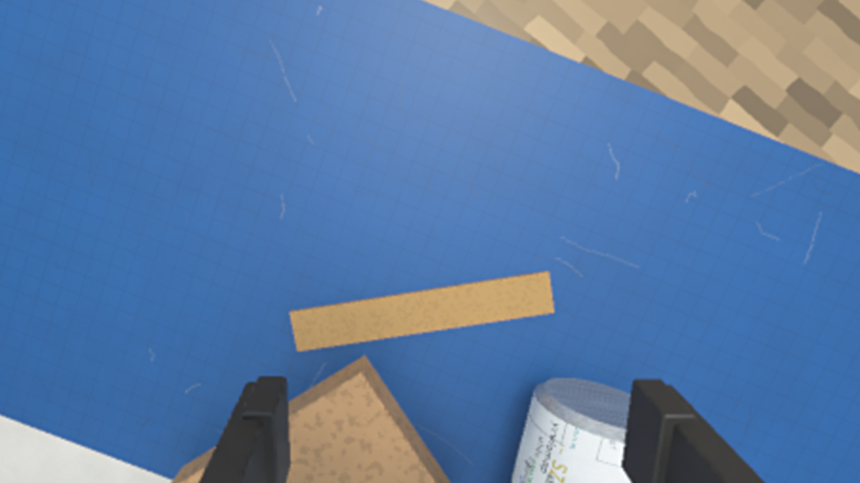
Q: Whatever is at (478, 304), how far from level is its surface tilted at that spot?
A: Approximately 0 deg
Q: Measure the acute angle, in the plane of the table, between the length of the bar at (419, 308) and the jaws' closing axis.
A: Approximately 10 deg
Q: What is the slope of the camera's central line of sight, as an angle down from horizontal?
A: Approximately 82 deg
